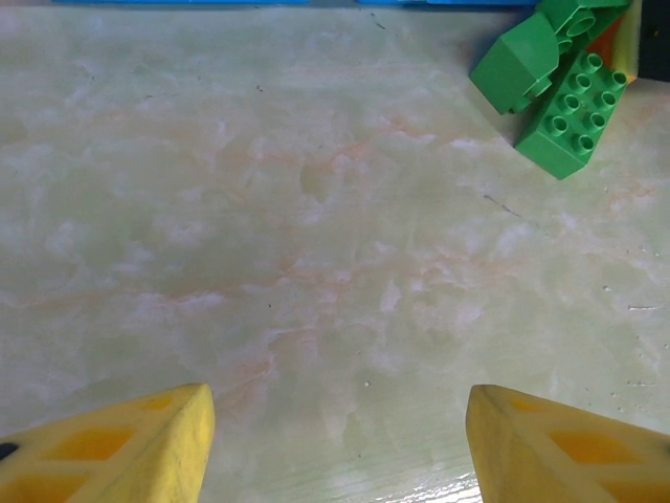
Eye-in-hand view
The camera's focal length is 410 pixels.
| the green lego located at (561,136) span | 2.5in |
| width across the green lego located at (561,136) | 1.3in |
